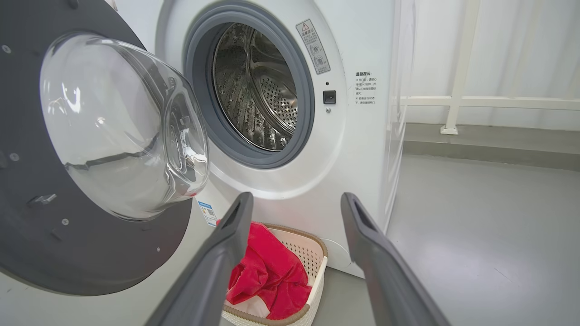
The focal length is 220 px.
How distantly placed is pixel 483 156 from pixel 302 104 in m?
0.990

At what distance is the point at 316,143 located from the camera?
44.0cm

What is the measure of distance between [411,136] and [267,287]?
3.113 feet

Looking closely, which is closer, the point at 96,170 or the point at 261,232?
the point at 96,170

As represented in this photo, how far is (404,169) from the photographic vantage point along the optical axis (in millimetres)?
964

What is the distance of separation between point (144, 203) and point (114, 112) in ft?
0.428

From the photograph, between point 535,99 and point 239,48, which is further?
point 535,99

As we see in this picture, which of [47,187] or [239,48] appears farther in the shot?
[239,48]

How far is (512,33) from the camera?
0.833 m

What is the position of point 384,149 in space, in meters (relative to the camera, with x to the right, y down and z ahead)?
(0.159, -0.020, 0.364)

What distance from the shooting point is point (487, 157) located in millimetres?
939

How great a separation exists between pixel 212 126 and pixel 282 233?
0.335 metres

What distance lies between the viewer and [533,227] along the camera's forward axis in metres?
0.613

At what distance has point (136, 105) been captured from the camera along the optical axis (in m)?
0.307

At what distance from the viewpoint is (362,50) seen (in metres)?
0.308

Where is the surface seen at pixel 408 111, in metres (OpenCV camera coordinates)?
(0.619, -0.257, 1.127)

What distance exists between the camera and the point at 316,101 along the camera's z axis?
0.396 meters
